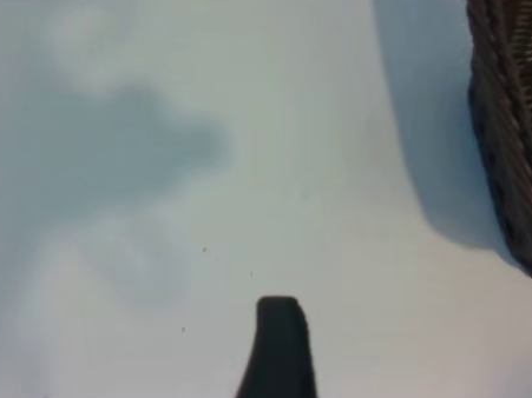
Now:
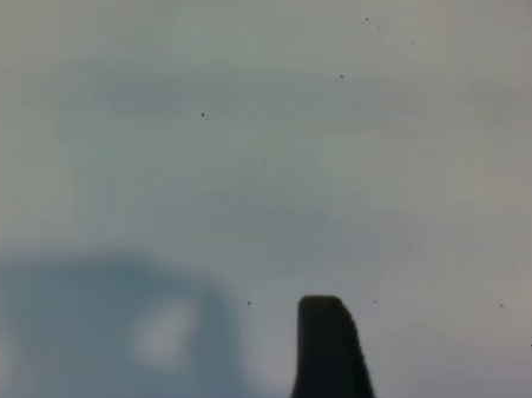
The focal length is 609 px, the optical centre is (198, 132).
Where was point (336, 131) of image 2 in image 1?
out of view
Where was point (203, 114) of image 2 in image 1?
out of view
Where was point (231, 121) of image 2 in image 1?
out of view
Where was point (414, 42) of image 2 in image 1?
out of view
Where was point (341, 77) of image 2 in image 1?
out of view
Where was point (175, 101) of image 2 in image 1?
out of view
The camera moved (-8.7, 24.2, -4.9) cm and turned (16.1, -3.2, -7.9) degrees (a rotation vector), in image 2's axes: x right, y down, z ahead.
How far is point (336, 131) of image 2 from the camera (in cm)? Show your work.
Same point in image 1: out of view, so can't triangulate
Depth by eye: about 22.9 cm
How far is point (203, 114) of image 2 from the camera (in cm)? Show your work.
Same point in image 1: out of view, so can't triangulate
Depth by eye: about 22.7 cm
